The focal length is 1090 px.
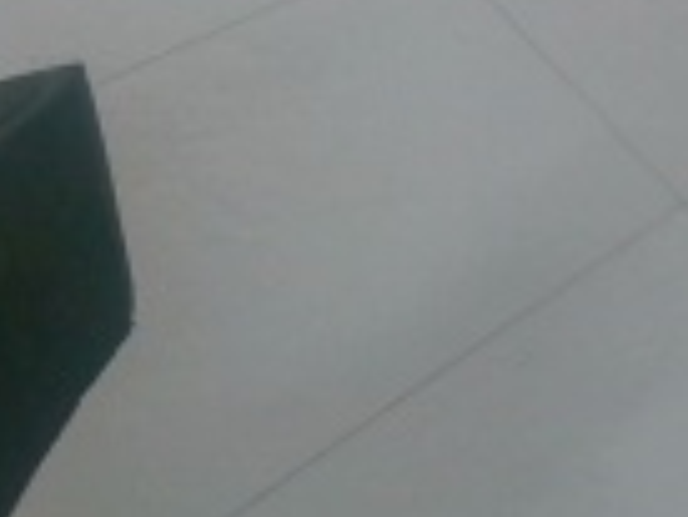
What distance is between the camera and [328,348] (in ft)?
0.70

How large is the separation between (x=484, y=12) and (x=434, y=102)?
0.03m

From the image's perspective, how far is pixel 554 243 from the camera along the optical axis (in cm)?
22.5

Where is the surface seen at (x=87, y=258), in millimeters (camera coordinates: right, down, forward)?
(-18, 0, 88)

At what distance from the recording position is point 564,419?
0.21 metres

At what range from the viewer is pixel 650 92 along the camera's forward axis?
245 millimetres

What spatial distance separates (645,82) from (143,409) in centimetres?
13.0

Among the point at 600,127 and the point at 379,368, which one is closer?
the point at 379,368

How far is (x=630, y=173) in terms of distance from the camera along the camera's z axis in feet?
0.77

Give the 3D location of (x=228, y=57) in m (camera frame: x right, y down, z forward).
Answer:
(-0.024, -0.044, 0.247)

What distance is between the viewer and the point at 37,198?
0.268 feet

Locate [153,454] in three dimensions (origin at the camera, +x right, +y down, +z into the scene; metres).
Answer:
(-0.032, 0.034, 0.204)

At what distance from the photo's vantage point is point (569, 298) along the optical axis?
0.22 meters

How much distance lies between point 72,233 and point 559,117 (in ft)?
0.56

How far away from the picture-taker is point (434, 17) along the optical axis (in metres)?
0.25

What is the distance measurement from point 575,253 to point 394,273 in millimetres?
38

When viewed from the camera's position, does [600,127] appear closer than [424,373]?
No

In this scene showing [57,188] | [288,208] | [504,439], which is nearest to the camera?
[57,188]

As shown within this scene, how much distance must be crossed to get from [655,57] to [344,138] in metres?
0.08

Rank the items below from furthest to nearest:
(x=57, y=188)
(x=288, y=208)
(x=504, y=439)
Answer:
(x=288, y=208)
(x=504, y=439)
(x=57, y=188)

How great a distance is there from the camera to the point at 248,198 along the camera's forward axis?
9.05 inches

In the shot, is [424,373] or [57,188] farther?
[424,373]

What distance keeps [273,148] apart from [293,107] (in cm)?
1.1
